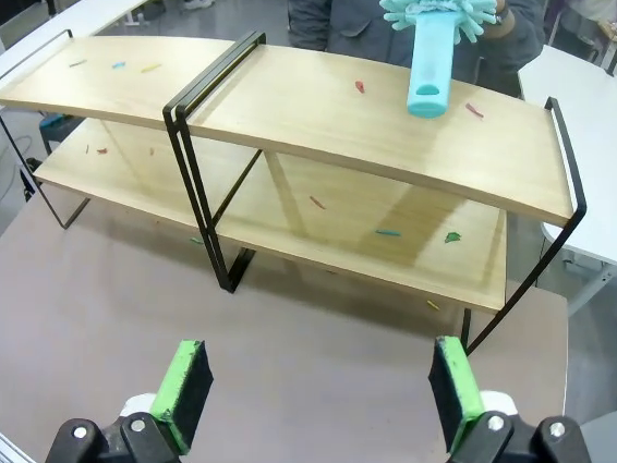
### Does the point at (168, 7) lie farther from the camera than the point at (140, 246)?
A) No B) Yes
B

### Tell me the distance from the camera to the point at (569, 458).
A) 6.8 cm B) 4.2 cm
A

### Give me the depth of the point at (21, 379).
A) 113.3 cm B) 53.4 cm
B

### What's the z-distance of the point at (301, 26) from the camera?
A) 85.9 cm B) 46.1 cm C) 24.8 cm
A

